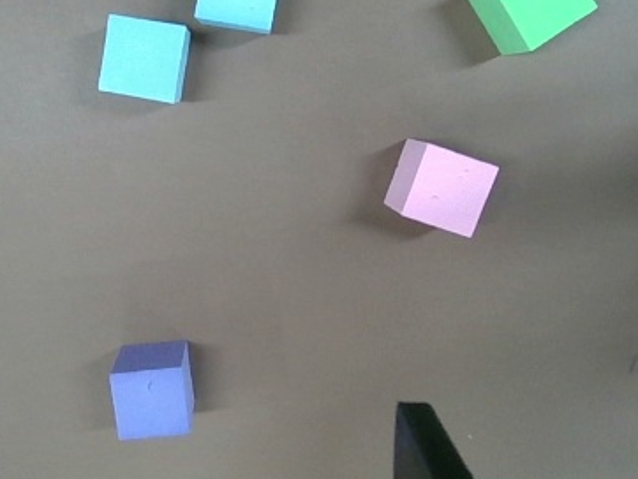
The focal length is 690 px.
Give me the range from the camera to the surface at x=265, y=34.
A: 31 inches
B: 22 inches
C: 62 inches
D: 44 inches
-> B
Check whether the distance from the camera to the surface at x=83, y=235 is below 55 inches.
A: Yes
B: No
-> A
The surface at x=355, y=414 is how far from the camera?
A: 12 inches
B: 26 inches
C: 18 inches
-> B
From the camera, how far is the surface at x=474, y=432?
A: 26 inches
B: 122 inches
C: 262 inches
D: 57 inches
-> A
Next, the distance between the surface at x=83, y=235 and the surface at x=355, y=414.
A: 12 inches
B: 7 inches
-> A
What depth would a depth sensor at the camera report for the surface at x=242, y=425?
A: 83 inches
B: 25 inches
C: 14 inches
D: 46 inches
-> B
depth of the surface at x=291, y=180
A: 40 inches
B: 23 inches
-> B
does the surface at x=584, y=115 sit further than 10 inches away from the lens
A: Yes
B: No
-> A
